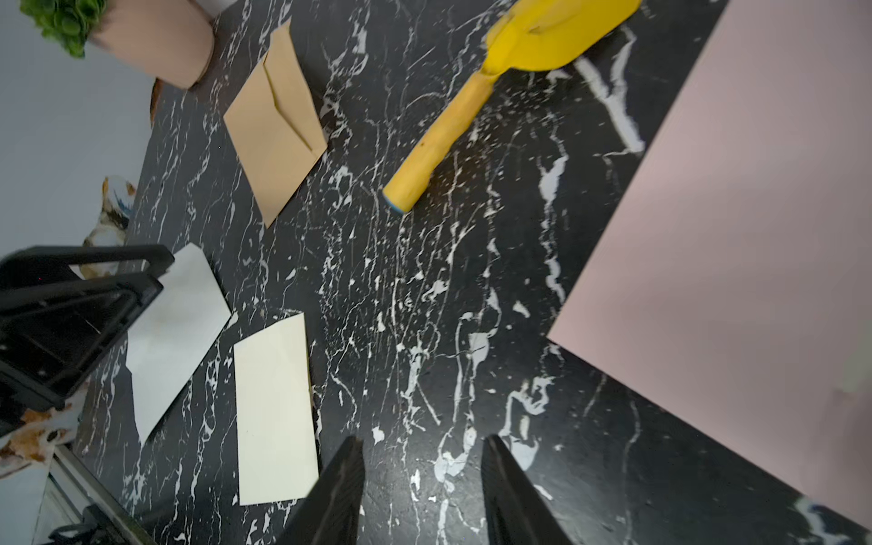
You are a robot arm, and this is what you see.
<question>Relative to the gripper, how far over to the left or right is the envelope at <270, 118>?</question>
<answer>left by 7.5 inches</answer>
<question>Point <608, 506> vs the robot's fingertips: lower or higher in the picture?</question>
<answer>lower</answer>
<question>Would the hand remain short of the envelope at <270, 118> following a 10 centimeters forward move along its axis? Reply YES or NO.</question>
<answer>YES</answer>
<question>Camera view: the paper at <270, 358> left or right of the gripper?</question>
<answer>left</answer>
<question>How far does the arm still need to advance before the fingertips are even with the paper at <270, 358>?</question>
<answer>6.8 inches</answer>
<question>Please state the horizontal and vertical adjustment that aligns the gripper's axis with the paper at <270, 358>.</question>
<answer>left by 6.0 inches, then down by 4.5 inches</answer>
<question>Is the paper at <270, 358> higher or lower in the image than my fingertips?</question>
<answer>higher</answer>
